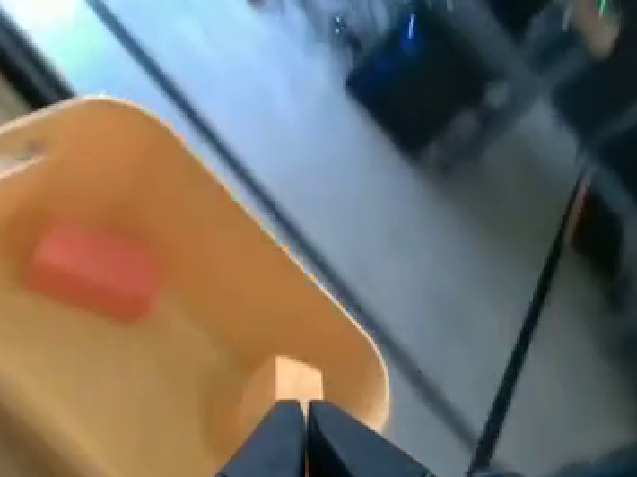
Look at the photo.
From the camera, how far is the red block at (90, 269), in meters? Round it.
0.28 m.

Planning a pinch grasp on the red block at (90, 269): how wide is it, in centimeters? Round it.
4 cm.

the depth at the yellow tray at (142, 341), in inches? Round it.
12 in.

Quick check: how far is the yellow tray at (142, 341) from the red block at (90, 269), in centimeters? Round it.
5 cm.

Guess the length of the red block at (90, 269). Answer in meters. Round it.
0.06 m.

